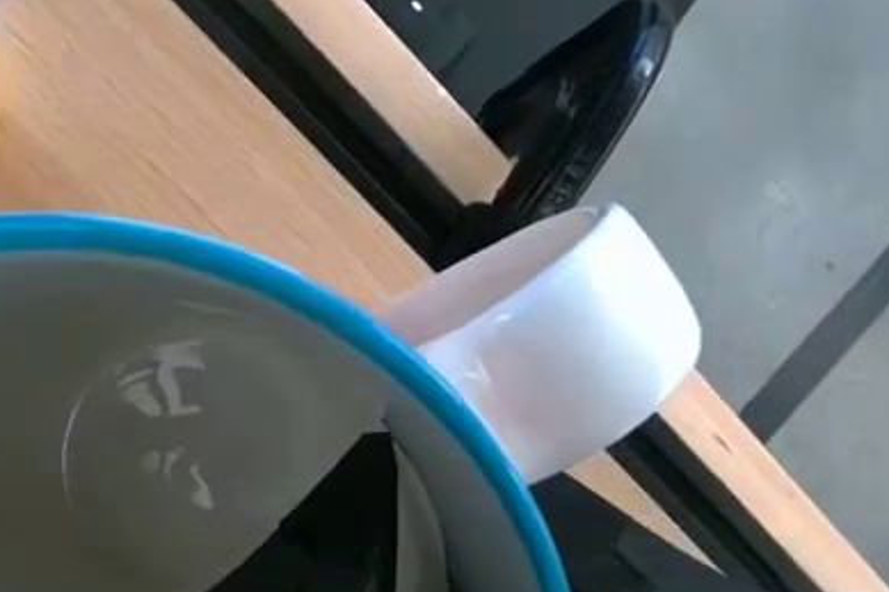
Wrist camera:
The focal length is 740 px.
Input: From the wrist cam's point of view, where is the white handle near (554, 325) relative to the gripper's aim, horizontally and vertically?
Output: right 0.9 cm, up 2.9 cm
